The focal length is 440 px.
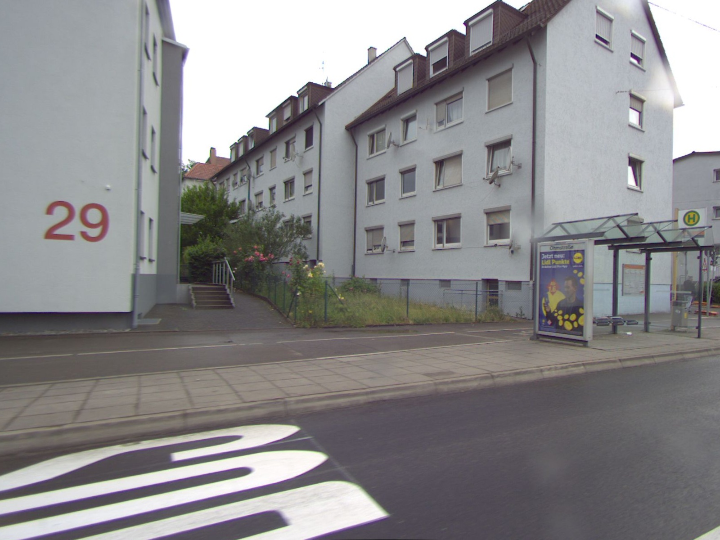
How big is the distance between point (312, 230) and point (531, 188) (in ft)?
46.3

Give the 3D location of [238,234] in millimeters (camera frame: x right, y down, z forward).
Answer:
(-7483, -2140, 28064)

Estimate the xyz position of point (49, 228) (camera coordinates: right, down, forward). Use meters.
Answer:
(-7.30, -0.93, 10.96)

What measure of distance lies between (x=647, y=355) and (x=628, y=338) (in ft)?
5.69

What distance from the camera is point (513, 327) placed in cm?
1205

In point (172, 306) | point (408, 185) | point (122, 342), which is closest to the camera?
point (122, 342)

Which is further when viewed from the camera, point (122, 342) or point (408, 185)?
point (408, 185)

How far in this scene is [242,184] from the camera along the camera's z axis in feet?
126

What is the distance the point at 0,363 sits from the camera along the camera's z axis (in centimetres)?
1073

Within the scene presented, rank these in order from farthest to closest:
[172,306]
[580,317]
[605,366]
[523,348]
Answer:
[172,306], [580,317], [523,348], [605,366]

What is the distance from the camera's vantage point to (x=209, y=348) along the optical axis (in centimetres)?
870

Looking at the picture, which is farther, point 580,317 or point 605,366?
point 580,317

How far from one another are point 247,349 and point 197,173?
50724 millimetres

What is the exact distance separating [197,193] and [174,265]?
1900cm

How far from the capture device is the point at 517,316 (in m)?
15.5

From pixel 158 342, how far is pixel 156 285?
24.1 feet

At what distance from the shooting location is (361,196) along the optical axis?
25.8 m

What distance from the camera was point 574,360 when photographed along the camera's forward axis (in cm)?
703

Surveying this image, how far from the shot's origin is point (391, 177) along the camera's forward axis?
76.1 feet

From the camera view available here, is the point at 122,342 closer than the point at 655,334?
Yes

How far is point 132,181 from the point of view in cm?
1192

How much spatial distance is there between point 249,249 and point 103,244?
1086cm

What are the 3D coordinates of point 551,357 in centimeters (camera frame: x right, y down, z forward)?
(314, 139, 709)
